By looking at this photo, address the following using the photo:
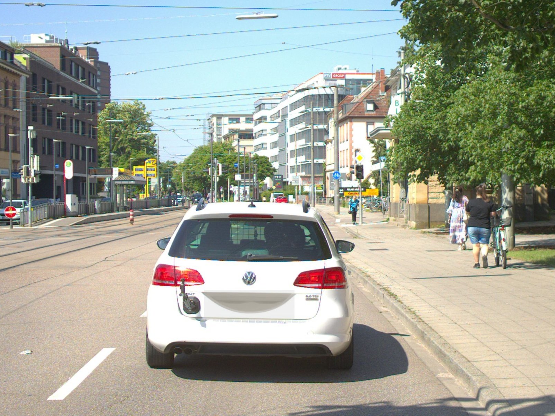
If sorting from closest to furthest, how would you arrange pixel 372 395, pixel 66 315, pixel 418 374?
1. pixel 372 395
2. pixel 418 374
3. pixel 66 315

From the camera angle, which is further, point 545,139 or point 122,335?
point 545,139

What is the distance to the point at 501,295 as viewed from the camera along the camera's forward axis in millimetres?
15883

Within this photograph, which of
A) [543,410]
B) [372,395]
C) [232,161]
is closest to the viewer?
[543,410]

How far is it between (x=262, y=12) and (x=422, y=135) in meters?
9.84

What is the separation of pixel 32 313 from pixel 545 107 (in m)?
17.2

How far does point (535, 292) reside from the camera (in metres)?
15.9

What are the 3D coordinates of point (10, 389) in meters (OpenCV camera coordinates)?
(-2.06, 1.39, 9.21)

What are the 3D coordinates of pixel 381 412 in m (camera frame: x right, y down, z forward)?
(0.72, 1.41, 8.24)

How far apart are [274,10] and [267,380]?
1578 inches

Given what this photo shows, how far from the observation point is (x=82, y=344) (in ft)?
38.7

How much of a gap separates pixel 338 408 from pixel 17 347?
178 inches

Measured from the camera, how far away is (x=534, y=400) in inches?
334

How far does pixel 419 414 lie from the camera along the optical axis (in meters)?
8.29

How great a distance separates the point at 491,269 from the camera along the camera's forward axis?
21.5 meters

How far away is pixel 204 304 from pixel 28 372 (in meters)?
1.99

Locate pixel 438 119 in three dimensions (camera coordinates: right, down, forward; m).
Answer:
(5.71, -3.12, 41.95)

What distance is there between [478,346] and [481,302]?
4.14 meters

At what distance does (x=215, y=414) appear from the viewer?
27.3 feet

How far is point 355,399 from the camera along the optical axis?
883 centimetres

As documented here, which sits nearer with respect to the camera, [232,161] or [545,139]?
[545,139]

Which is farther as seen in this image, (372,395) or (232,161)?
(232,161)

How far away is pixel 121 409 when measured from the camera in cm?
830
